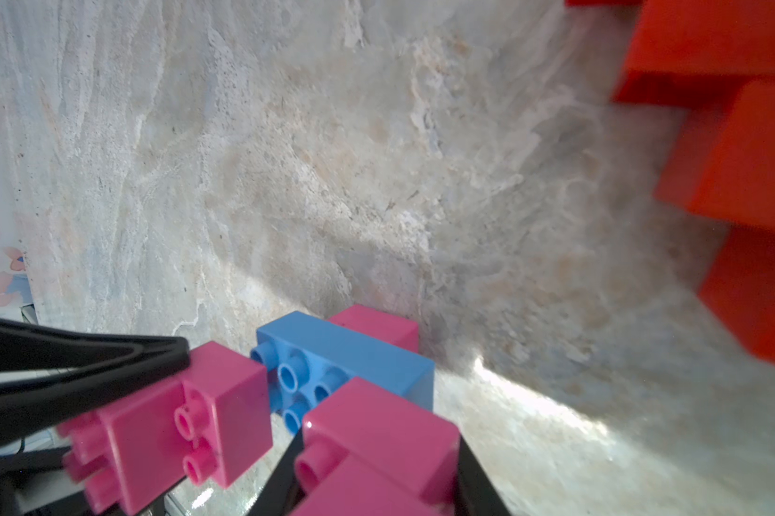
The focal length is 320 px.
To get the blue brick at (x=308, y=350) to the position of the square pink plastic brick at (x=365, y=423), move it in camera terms 2.0 cm right, 0.7 cm down and 3.0 cm back.
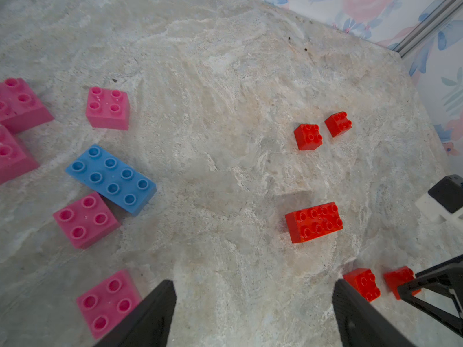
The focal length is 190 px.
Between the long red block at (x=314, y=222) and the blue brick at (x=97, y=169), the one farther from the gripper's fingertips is the blue brick.
